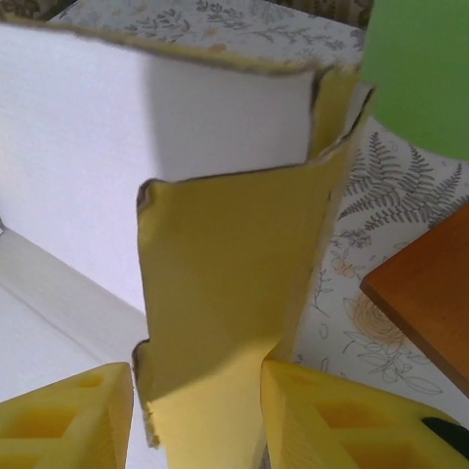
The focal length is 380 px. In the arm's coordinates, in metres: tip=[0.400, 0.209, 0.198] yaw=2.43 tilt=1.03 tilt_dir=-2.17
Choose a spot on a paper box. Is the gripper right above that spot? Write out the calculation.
Paper box: at (127, 146)
Going straight down, the gripper lands at: (251, 443)
Gap right in the image ≈ -0.025 m
Gap up in the image ≈ 0.086 m
Image right, in the arm's axes = (cos(yaw), sin(yaw)) = (cos(2.43), sin(2.43)) = (-0.757, 0.653)
Image up, in the arm's axes = (-sin(yaw), cos(yaw)) = (-0.653, -0.757)
Move = gap right × image right + gap up × image up = -0.025 × (-0.757, 0.653) + 0.086 × (-0.653, -0.757) = (-0.037, -0.081) m
Goal = tip + move = (0.400, 0.209) + (-0.037, -0.081) = (0.363, 0.128) m
Length of the move = √((-0.037)² + (-0.081)²) = 0.089 m
Lined up (within 0.02 m)? 0.089 ≥ 0.02, so no
